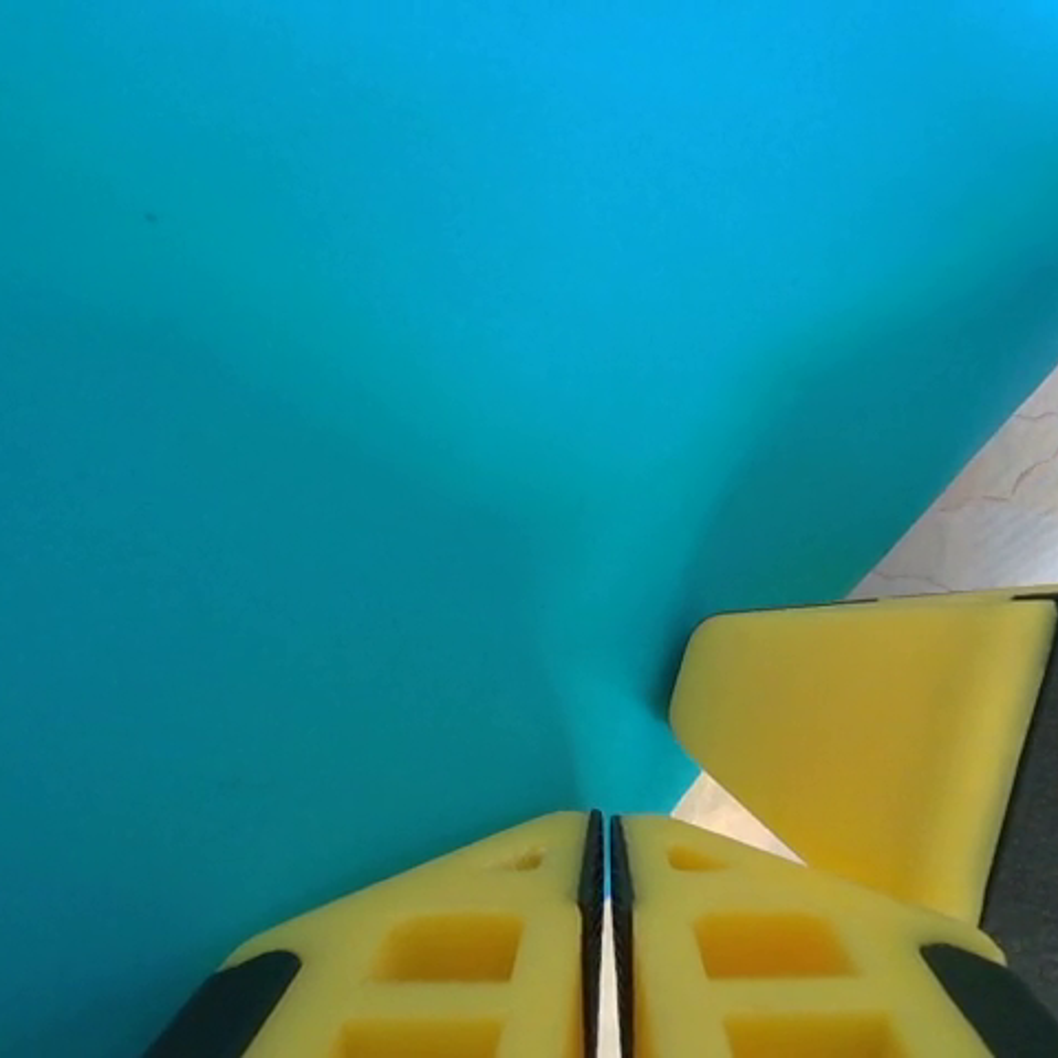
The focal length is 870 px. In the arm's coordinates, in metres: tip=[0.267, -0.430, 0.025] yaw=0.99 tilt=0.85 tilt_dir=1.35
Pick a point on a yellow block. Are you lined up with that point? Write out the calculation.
Yellow block: pixel (862, 726)
Where the gripper would land if it went straight down: (575, 843)
Offset right in the picture ≈ 0.012 m
Offset up in the picture ≈ 0.018 m
Picture right, in the arm's axes = (cos(yaw), sin(yaw)) = (cos(0.99), sin(0.99)) = (0.549, 0.836)
Picture up, in the arm's axes = (-sin(yaw), cos(yaw)) = (-0.836, 0.549)
Move = offset right × picture right + offset up × picture up = 0.012 × (0.549, 0.836) + 0.018 × (-0.836, 0.549) = (-0.008, 0.020) m
Target = tip + move = (0.267, -0.430) + (-0.008, 0.020) = (0.259, -0.410) m
Distance to move = √((-0.008)² + 0.020²) = 0.022 m
Lined up (within 0.02 m)? 0.022 ≥ 0.02, so no
